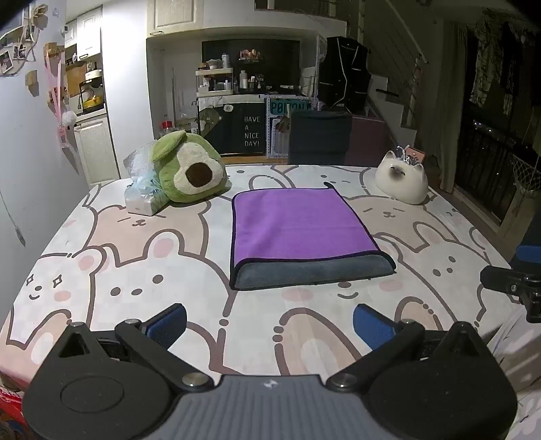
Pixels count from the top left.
### does the bunny-print table at x=135, y=257 sit closer to the lens than the purple towel at x=298, y=226 does
(yes/no)
Yes

### how far the bunny-print table at x=135, y=257 from the white cat-shaped ceramic at x=402, y=179
Give it in inches. Use a full sentence.
The vector from the bunny-print table at x=135, y=257 to the white cat-shaped ceramic at x=402, y=179 has a length of 27.3 inches.

### Depth estimate for the surface at x=238, y=208, please. Give it in inches. Use a full sentence.
The surface at x=238, y=208 appears at a camera distance of 22.7 inches.

### depth of the white cat-shaped ceramic at x=402, y=179
Give it in inches. Use a full sentence.
The camera sees the white cat-shaped ceramic at x=402, y=179 at a depth of 24.5 inches.

### Nearer to camera: the green avocado plush at x=189, y=169, or the surface at x=478, y=325? Use a full sentence.
When the green avocado plush at x=189, y=169 and the surface at x=478, y=325 are compared by distance to the camera, the closer is the surface at x=478, y=325.

### What's the depth to the surface at x=380, y=110, in inches? Use a full sentence.
In camera coordinates, the surface at x=380, y=110 has a depth of 77.6 inches.

